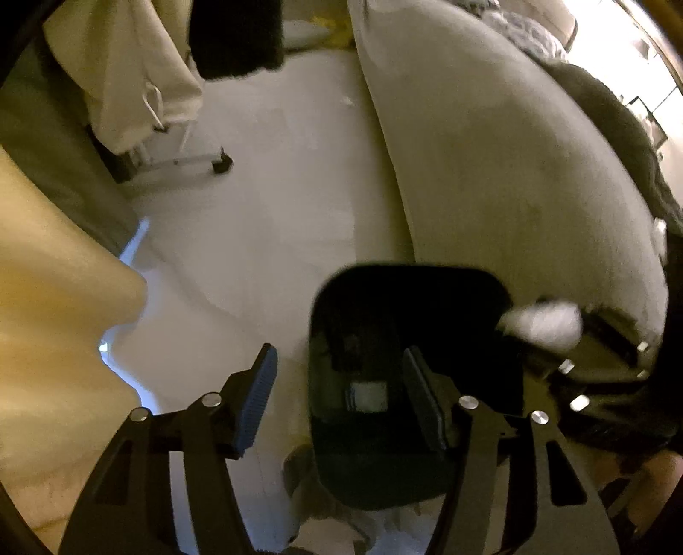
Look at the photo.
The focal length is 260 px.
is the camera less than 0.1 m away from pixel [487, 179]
no
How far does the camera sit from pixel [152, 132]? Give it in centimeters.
21.6 cm
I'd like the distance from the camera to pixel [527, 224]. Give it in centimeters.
21.8 cm
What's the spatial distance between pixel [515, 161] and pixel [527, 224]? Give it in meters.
0.078 m
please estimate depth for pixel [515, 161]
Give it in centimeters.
22.5 cm
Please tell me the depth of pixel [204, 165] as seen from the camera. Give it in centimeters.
53.0 cm
